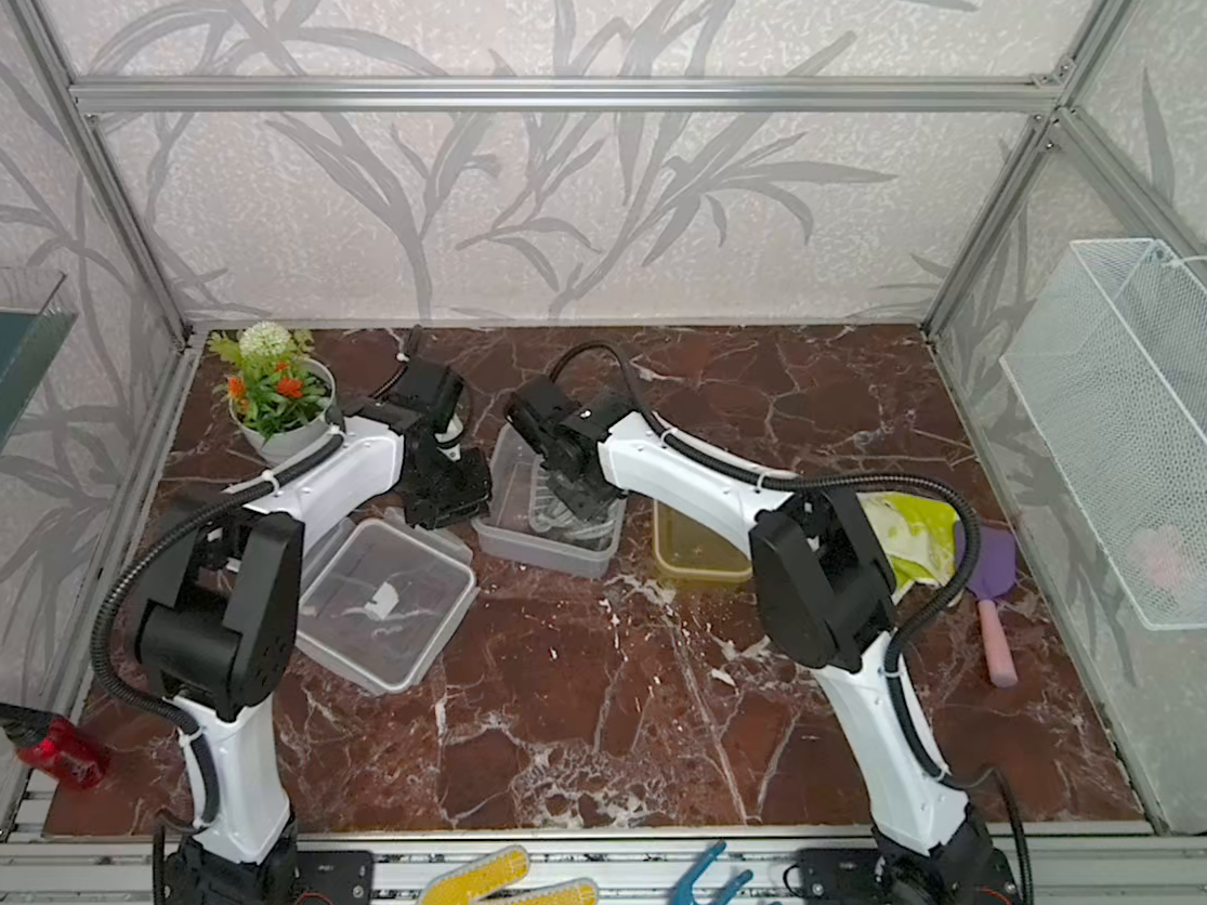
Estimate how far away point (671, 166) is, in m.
1.07
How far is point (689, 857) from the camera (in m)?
0.79
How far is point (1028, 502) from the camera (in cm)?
106.9
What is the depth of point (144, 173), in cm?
106.2
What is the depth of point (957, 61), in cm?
95.7
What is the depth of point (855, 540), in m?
0.60
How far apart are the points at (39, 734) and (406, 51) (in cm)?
80.6
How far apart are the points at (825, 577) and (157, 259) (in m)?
1.00
